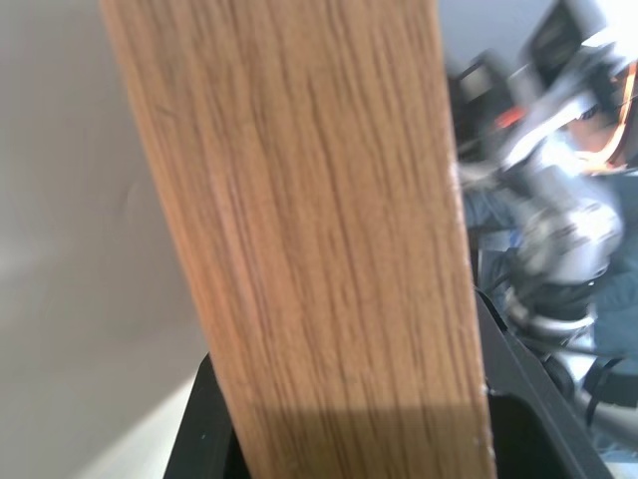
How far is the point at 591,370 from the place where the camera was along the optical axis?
342 mm

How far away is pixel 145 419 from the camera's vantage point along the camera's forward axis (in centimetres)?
13.0

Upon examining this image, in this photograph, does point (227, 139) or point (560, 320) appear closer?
point (227, 139)

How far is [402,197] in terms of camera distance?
2.15 inches

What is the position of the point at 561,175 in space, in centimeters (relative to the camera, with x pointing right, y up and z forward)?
(16.4, 4.5, 26.4)

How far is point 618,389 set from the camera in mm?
332

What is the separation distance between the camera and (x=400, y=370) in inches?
2.22

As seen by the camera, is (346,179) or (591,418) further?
(591,418)

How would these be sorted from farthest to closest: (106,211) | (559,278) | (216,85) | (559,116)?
(559,278) → (559,116) → (106,211) → (216,85)

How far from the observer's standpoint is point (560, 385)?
0.334 m

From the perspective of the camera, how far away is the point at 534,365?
0.068 metres

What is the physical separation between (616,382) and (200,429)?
401 mm

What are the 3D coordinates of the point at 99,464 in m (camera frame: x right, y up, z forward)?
(-0.065, -0.066, 0.115)

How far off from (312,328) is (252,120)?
3.0cm

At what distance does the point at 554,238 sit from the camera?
281 millimetres

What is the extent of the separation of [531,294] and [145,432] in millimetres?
300

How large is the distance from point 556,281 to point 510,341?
0.271 m

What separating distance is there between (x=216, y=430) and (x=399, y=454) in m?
0.028

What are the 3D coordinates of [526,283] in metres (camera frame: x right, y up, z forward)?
(0.169, -0.035, 0.317)

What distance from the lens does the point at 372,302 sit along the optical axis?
0.055 meters

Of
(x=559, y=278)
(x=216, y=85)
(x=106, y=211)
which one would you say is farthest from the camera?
(x=559, y=278)

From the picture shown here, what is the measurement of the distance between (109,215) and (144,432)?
72 mm

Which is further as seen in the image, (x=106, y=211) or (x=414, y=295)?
(x=106, y=211)
